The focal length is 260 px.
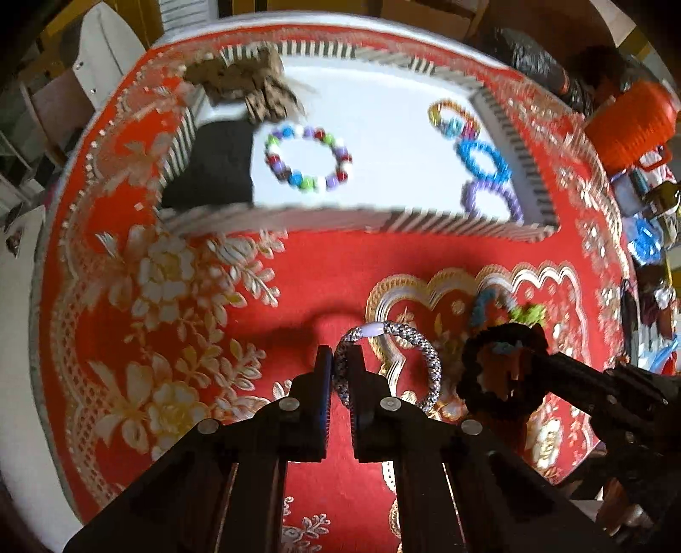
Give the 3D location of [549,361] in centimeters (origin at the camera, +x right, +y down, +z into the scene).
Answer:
(11.7, 4.3, 10.8)

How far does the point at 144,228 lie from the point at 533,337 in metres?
0.279

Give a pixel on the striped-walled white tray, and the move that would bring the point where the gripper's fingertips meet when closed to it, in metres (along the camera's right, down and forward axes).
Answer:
[383, 221], offset (0.028, -0.077, 0.037)

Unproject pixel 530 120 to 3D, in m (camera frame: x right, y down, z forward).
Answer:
(0.342, -0.299, 0.306)

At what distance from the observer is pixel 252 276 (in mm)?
163

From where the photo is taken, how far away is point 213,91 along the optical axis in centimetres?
16.3

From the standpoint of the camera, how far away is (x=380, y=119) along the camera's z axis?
215 mm

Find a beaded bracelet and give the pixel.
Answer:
(308, 158)

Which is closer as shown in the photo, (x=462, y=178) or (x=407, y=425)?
(x=407, y=425)

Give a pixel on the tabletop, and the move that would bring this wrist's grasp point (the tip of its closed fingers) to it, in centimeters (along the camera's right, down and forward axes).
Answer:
(297, 277), offset (-2.8, -4.0, 3.7)

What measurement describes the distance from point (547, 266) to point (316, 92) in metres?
0.303

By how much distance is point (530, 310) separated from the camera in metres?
0.185

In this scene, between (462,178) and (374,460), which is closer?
(374,460)

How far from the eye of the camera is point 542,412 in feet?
0.575

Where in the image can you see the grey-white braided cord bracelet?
(427, 362)

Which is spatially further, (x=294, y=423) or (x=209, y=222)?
(x=209, y=222)

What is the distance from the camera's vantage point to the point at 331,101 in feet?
0.693

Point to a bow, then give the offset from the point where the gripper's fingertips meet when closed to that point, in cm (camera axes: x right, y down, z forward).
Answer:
[251, 85], offset (-7.8, -21.0, 3.9)

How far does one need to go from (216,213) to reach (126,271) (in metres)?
0.093

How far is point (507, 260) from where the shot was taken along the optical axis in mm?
204

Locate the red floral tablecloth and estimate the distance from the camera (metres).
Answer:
[323,272], 0.171 metres

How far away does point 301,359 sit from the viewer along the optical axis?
156 millimetres

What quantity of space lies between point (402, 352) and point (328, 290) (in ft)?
0.211
